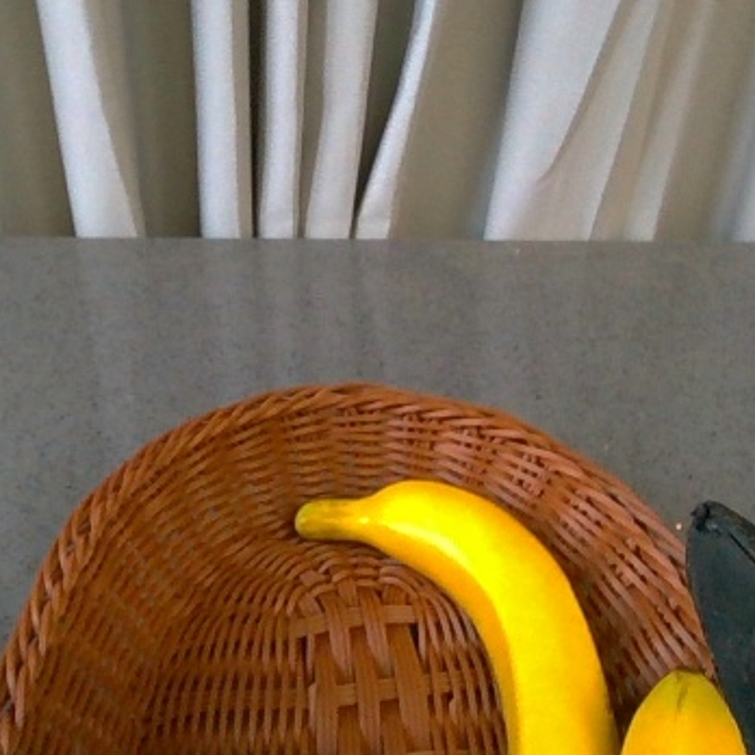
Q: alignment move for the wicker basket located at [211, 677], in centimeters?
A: left: 2.7 cm, down: 21.7 cm
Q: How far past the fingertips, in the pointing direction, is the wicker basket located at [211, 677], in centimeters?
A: approx. 14.9 cm
